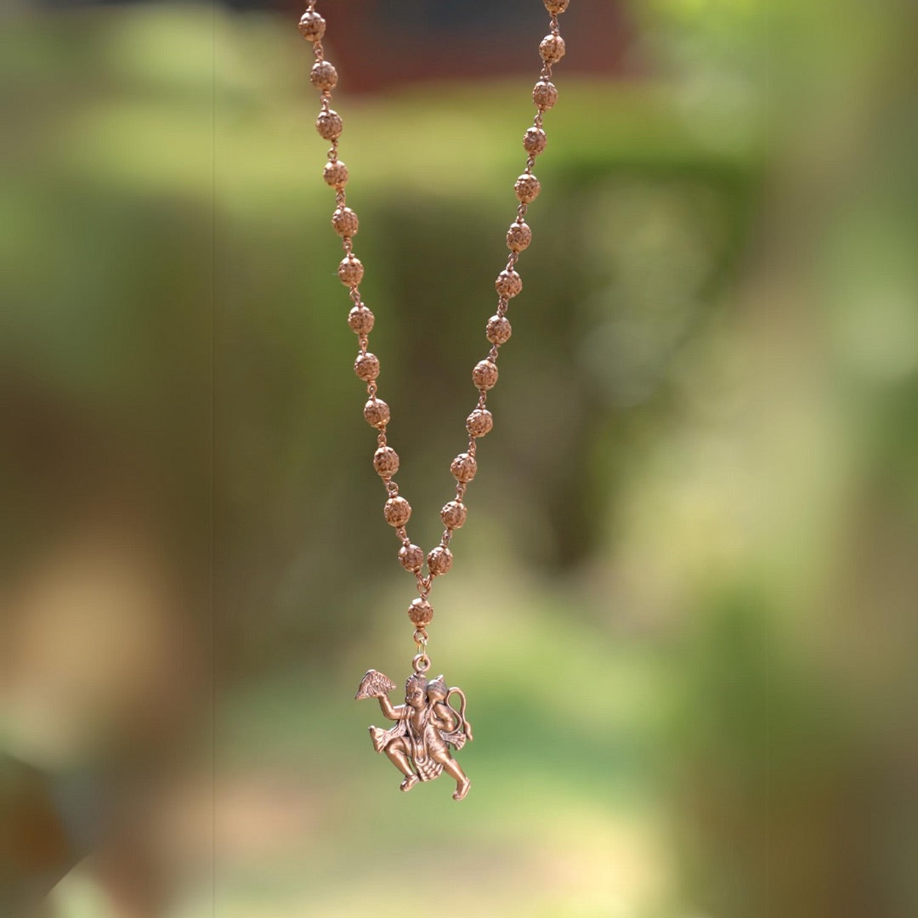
Give me the range from the camera to pixel x=628, y=378. Reply in plain English.

Roughly 545 mm from the viewpoint.

How far away from the viewer does the hanuman pendant located at x=421, y=727 sit? Reply in plain English.

Maybe 479 mm.

Estimate how far the hanuman pendant located at x=421, y=727 lies from pixel x=100, y=291 in the physical scene. Reply in plain English.

Close to 175 mm.

Tell me the distance between the camera and pixel x=100, y=291. Reply in plain English.

That's 531 mm.

